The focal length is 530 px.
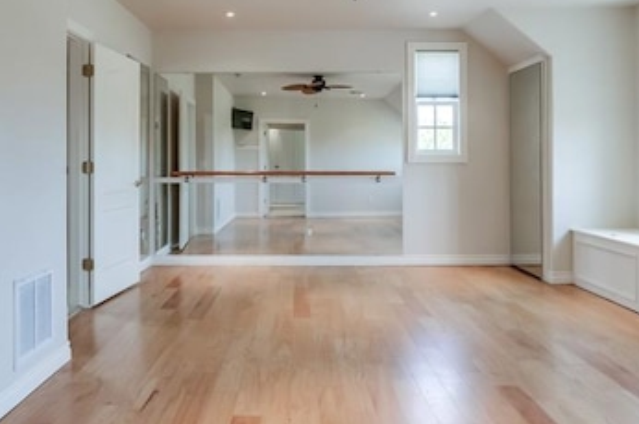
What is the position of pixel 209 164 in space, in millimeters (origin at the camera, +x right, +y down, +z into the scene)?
(-1620, -717, 7733)

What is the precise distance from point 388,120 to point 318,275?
16.3 ft

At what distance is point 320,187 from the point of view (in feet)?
32.6

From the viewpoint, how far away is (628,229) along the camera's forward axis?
5230 millimetres

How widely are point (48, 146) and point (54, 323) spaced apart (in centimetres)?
100

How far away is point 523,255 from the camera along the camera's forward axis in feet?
19.3

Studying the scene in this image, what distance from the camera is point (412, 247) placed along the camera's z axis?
20.1 ft

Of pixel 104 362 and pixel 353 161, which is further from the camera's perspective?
pixel 353 161

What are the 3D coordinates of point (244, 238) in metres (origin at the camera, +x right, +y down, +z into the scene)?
(-1.08, 0.35, 7.70)

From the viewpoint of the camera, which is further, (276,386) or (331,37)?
(331,37)

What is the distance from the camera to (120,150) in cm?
474

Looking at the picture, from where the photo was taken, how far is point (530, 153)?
562cm

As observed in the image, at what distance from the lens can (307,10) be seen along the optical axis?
5062 mm

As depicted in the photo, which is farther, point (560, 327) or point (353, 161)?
point (353, 161)

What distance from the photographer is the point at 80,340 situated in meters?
3.68

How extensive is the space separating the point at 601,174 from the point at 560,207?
51 cm

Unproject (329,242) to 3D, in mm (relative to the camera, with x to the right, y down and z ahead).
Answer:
(132, 385, 7439)

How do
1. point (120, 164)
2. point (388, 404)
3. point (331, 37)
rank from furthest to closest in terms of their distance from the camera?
point (331, 37) → point (120, 164) → point (388, 404)

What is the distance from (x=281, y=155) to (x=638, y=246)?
6788 millimetres

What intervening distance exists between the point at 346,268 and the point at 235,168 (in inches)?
172

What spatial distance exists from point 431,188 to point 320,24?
7.32ft

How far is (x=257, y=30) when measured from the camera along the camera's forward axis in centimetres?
582

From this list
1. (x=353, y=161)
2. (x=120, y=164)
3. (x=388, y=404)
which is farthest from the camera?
(x=353, y=161)
